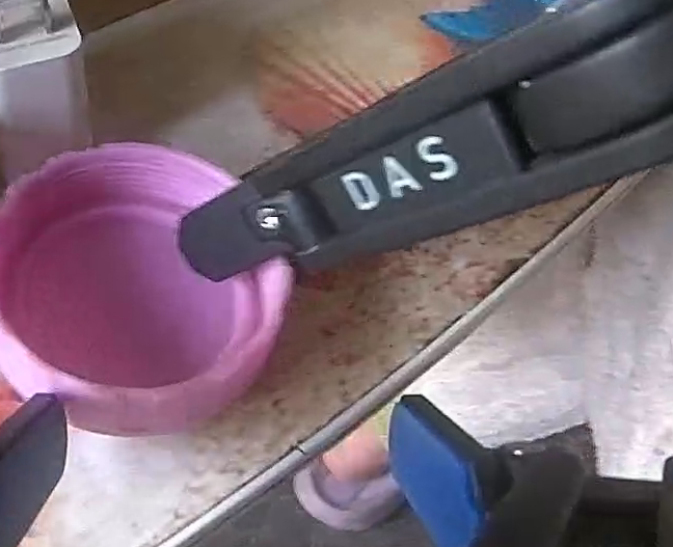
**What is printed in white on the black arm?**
The letters DAS

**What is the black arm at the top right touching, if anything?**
The rim of a pink round container or lid

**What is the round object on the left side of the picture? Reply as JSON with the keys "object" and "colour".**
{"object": "round open container or lid", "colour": "pink"}

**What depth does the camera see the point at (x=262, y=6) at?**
It's 0.28 metres away.

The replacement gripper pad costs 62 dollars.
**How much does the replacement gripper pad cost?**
The replacement gripper pad costs 62 dollars.

